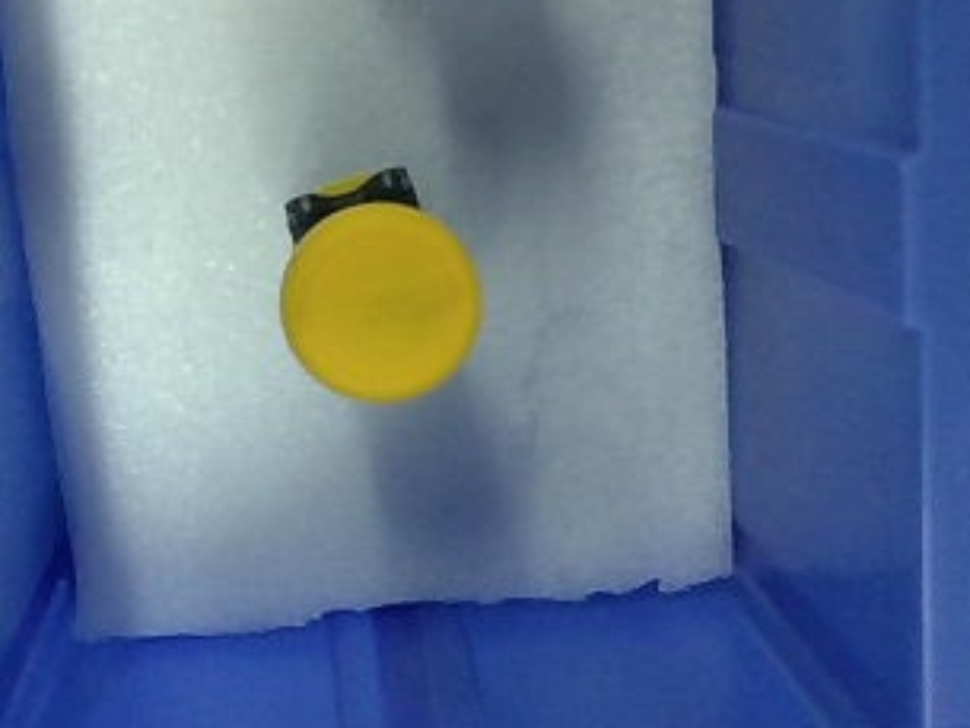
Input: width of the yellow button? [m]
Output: 0.038 m
